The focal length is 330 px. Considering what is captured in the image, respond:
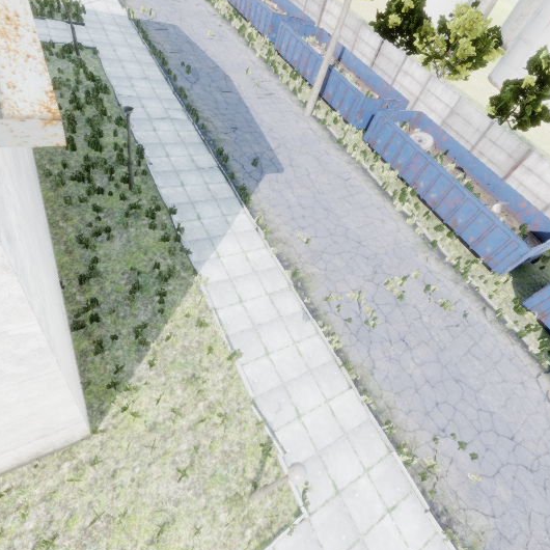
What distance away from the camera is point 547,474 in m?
10.6

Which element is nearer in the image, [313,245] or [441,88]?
[313,245]

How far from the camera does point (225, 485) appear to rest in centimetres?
820

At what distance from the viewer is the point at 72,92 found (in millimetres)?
15048

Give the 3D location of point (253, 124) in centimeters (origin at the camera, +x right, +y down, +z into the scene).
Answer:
(-118, -872, 1872)

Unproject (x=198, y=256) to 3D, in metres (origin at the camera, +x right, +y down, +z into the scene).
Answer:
(-2.68, -0.68, 11.99)

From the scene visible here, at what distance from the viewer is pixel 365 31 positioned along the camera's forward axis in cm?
2659

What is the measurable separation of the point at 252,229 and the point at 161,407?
7309 millimetres

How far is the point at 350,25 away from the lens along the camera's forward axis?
28.0m

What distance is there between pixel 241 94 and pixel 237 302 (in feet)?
50.4

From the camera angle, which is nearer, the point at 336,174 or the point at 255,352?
the point at 255,352

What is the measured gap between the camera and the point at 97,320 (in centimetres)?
958

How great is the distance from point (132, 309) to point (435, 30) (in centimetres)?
3368

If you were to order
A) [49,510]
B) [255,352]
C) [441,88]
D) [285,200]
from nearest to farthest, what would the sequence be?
[49,510], [255,352], [285,200], [441,88]

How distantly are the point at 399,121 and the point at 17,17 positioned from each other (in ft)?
74.5

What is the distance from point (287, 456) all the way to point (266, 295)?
4.93 metres

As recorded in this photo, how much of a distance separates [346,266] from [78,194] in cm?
1046

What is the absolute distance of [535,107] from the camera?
2224 cm

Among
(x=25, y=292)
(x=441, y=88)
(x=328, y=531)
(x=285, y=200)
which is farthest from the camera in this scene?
(x=441, y=88)

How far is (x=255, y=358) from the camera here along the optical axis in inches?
405

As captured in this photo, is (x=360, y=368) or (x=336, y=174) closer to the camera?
(x=360, y=368)

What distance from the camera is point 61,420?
6571 millimetres

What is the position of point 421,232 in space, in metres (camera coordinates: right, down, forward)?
(7.63, -2.21, 16.65)
